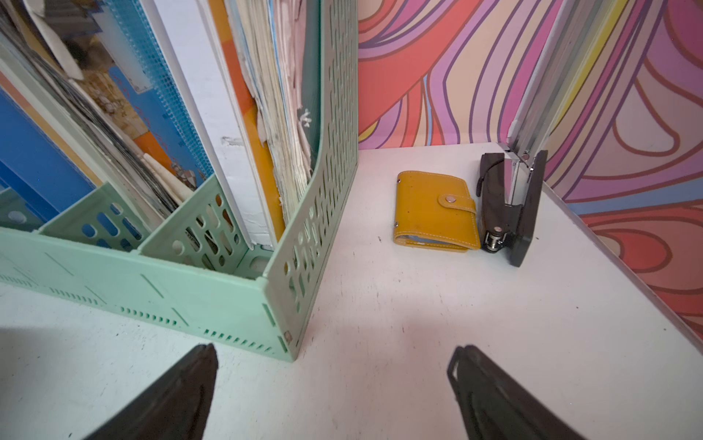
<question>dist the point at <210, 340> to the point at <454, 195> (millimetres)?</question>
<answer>275 millimetres</answer>
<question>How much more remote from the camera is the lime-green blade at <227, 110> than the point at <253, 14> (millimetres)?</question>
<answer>I don't see the lime-green blade anywhere in the frame.</answer>
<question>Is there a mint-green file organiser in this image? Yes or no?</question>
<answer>Yes</answer>
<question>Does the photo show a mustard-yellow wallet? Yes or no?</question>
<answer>Yes</answer>
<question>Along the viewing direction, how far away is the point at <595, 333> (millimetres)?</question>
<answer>185 millimetres</answer>
